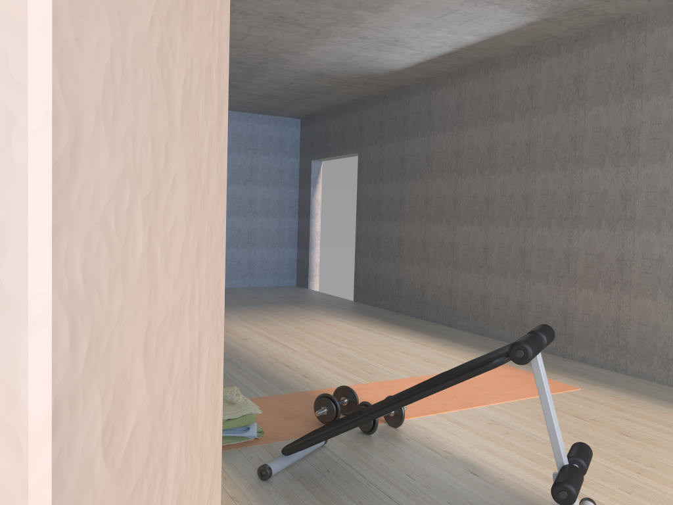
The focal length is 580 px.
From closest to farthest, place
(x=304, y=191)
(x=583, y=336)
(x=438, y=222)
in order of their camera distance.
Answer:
(x=583, y=336) → (x=438, y=222) → (x=304, y=191)

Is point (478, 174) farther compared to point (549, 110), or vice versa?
point (478, 174)

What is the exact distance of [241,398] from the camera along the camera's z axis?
3.13 m

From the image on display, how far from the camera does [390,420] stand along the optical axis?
3256mm

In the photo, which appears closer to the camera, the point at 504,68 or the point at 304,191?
the point at 504,68

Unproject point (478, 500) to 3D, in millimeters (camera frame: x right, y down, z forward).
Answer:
(590, 1027, 2419)

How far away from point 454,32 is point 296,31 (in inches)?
53.6

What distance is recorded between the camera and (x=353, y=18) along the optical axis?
471 cm

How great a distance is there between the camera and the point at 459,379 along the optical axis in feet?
7.03

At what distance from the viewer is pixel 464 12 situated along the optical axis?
4.51m

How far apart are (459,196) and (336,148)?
2850 millimetres

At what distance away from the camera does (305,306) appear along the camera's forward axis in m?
7.56

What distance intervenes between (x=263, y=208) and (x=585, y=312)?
575cm

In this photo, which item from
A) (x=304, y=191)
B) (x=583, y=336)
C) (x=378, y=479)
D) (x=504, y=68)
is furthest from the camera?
(x=304, y=191)

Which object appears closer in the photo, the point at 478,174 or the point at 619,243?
the point at 619,243

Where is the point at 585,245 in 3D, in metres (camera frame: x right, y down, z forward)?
(2.07, -0.06, 4.84)

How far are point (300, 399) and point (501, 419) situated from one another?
1.22 metres

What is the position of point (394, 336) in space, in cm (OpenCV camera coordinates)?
(57, 83, 577)

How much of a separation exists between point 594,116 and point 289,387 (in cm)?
327

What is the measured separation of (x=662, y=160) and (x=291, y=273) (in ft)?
21.0

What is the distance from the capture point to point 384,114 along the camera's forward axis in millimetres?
7459

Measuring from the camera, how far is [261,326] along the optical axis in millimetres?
6077

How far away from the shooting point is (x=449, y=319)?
6.36 metres
